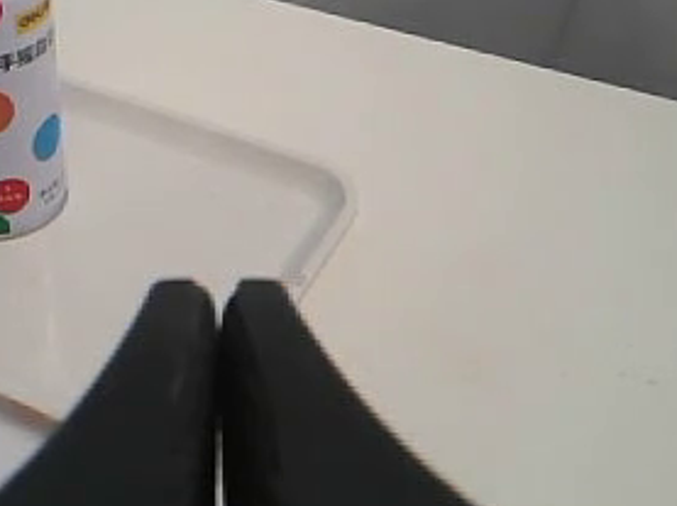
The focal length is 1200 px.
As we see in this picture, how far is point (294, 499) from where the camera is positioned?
7.9 cm

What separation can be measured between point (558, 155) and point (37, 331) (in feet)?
0.932

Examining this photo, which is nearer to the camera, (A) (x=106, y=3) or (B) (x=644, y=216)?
(B) (x=644, y=216)

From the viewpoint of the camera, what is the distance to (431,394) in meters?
0.500

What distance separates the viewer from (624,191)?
615 mm

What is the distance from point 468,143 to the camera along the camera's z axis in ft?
2.069

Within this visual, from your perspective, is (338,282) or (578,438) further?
(338,282)

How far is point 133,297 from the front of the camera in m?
0.518

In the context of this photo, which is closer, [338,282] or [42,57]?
[42,57]

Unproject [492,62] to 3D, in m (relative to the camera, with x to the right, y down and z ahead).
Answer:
(0.088, -0.109, 0.694)

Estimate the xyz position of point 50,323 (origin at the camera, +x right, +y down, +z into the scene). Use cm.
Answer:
(-12.0, 3.0, 50.0)

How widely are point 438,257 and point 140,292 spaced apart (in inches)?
5.42

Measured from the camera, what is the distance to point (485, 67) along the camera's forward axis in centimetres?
68.9

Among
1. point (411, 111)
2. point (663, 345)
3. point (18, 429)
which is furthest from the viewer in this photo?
point (411, 111)

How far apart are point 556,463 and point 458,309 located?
0.083m

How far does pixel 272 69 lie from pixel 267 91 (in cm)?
2.2

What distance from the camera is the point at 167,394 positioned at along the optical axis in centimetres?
9.2

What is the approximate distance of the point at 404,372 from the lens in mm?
507

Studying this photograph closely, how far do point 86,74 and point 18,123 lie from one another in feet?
0.517

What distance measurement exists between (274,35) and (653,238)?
0.239 metres

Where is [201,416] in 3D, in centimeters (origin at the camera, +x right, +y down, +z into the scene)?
(-1.0, 1.2, 9.2)

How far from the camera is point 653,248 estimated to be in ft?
1.918

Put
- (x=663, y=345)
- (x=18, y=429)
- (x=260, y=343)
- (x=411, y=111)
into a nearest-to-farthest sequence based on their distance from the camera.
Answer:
(x=260, y=343)
(x=18, y=429)
(x=663, y=345)
(x=411, y=111)
